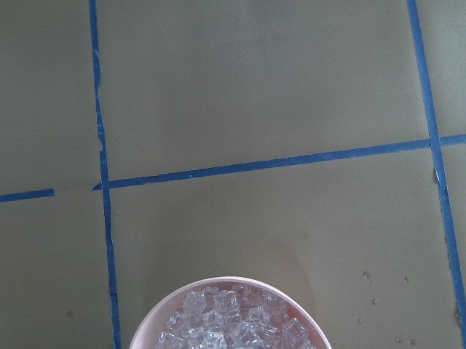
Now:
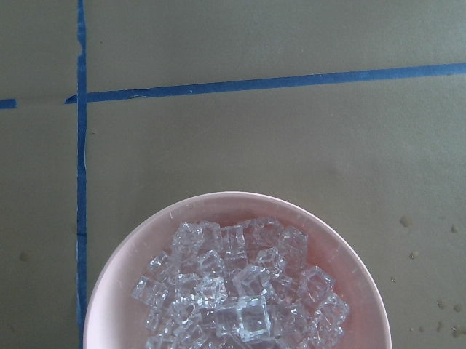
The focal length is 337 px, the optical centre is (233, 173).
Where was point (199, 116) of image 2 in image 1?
[198, 196]
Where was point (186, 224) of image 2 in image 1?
[192, 292]
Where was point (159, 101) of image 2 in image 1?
[165, 185]
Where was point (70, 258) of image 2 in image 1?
[106, 313]
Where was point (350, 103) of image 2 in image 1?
[318, 180]
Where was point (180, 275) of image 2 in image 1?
[190, 330]
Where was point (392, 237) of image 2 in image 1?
[357, 287]
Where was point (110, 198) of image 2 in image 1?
[133, 265]
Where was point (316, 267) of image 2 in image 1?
[294, 318]
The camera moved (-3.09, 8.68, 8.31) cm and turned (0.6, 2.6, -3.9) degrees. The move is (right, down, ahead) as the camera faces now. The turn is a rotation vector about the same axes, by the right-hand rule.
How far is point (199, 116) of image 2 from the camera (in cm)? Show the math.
Same point in image 1: (198, 196)
Lens distortion: small
Corrected for the turn = (198, 196) rotated by (-0.6, -2.6, 3.9) degrees = (181, 197)
Shift in y = 197 − 116 = 81 px
Pixels from centre = 197 − 173 = 24 px
Depth = (focal length × move down − pixels from centre × move ahead) / shift = (337 × 8.68 − 24 × 8.31) / 81 = (2925.16 − 199.44) / 81 = 2725.72 / 81 = 33.7 cm
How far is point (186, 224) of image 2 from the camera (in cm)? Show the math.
Same point in image 1: (192, 292)
Lens distortion: small
Corrected for the turn = (192, 292) rotated by (-0.6, -2.6, 3.9) degrees = (168, 293)
Shift in y = 293 − 224 = 69 px
Pixels from centre = 293 − 173 = 120 px
Depth = (focal length × move down − pixels from centre × move ahead) / shift = (337 × 8.68 − 120 × 8.31) / 69 = (2925.16 − 997.2) / 69 = 1927.96 / 69 = 27.9 cm
